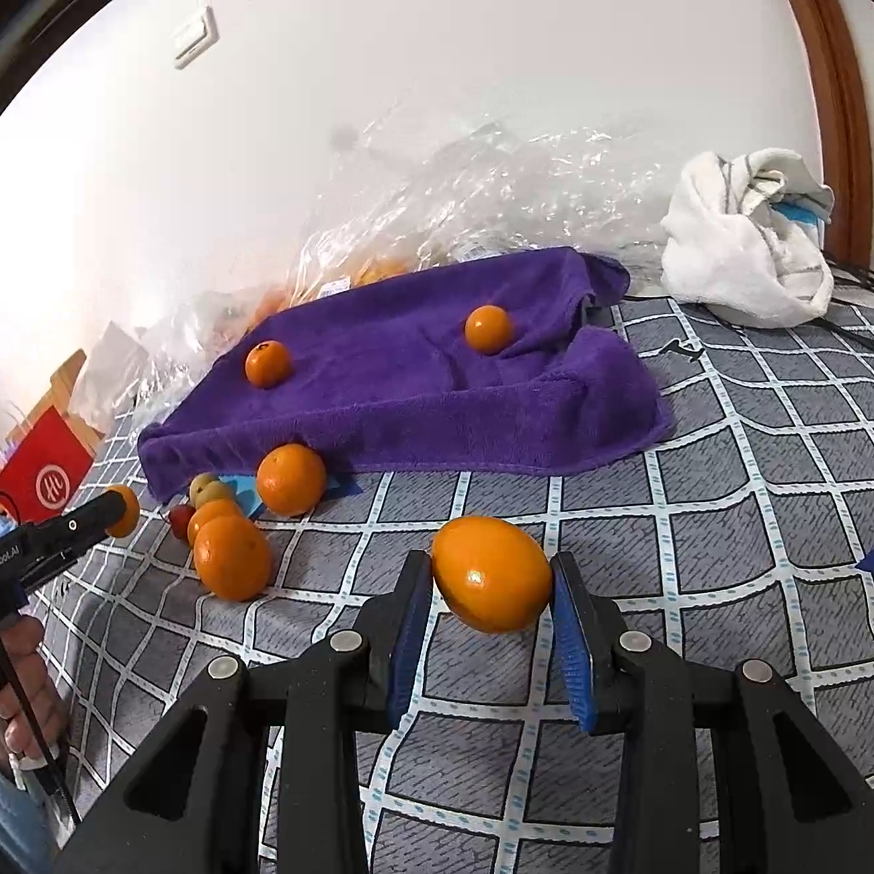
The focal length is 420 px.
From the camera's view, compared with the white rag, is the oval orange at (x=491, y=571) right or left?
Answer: left
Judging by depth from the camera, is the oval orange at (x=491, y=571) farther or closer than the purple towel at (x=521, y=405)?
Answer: closer
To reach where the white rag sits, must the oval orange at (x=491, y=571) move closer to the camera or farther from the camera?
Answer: farther
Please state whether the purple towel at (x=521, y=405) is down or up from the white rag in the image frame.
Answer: down
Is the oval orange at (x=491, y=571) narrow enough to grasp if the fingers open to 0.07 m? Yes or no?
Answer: Yes
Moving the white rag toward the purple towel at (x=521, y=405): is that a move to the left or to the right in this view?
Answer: left
